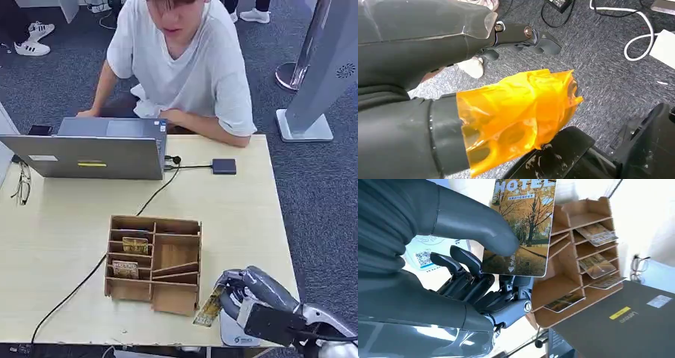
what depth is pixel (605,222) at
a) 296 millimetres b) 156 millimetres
a)
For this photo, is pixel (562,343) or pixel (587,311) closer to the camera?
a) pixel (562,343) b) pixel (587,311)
b)
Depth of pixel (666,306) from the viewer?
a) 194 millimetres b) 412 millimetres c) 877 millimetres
b)
